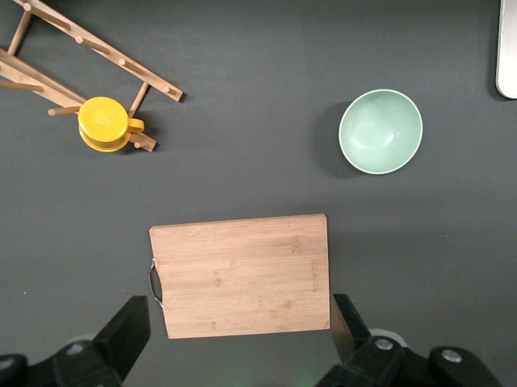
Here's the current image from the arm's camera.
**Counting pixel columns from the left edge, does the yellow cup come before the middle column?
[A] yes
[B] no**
A

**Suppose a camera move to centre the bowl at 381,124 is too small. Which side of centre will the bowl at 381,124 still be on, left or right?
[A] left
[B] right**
B

